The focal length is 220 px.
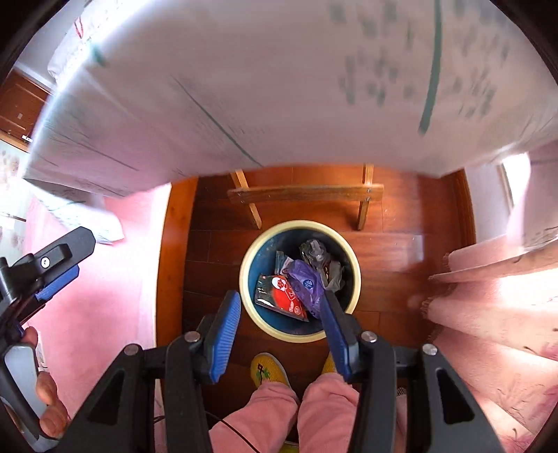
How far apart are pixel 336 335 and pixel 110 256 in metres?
0.429

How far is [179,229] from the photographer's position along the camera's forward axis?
1.815ft

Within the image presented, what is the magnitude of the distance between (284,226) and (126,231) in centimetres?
33.3

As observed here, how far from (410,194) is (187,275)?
841 mm

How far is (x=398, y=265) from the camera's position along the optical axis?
0.570 m

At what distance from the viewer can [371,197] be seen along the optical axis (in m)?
0.492

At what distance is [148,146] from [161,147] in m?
0.011

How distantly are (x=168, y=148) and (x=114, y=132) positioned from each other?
46 mm

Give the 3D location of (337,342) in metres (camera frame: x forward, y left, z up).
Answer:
(0.080, -0.024, -0.043)

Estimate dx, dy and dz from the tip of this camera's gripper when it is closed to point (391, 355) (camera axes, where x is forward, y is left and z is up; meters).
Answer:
(-0.068, -0.039, -0.005)

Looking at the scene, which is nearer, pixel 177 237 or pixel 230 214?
pixel 177 237

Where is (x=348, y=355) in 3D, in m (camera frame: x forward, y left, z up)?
(0.069, -0.026, -0.044)

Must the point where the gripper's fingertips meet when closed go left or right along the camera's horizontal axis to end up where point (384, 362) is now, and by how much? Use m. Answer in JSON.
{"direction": "right", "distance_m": 0.035}

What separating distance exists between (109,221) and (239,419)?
476mm

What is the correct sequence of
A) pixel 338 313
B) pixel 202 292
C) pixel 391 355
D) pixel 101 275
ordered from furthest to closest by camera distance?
pixel 202 292, pixel 101 275, pixel 338 313, pixel 391 355

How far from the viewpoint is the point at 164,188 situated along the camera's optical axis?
0.473 metres

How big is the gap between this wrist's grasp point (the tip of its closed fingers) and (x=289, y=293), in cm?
38.4

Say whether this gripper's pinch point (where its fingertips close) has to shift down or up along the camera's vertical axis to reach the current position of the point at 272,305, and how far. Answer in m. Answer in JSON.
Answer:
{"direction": "down", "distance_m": 0.108}

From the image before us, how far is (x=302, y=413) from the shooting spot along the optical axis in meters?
0.370

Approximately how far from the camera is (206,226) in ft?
2.499

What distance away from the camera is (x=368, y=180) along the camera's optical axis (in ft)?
1.536

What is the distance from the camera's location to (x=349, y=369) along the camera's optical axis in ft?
0.213

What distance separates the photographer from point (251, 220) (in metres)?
0.656

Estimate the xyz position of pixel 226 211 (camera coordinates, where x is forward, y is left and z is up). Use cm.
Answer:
(74.9, 19.1, 10.2)

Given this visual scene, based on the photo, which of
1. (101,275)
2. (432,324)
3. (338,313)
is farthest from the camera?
(432,324)

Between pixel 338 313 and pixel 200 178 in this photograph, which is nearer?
pixel 338 313
